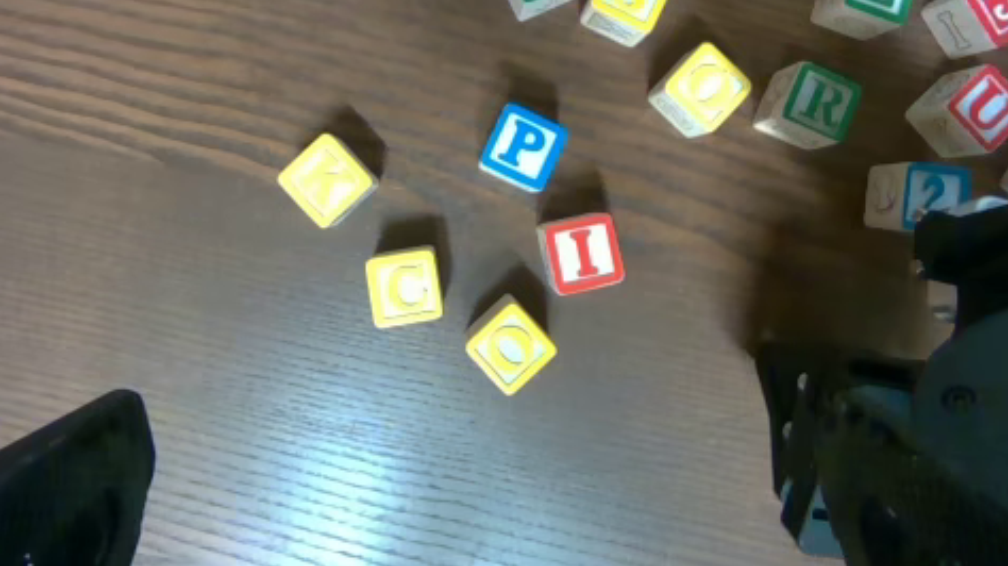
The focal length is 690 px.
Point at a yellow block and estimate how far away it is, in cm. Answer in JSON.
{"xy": [400, 273], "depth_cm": 29.6}
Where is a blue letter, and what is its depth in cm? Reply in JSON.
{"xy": [528, 137], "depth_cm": 29.9}
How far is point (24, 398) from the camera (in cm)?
31.9
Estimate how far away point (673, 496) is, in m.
0.33
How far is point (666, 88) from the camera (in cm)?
30.3
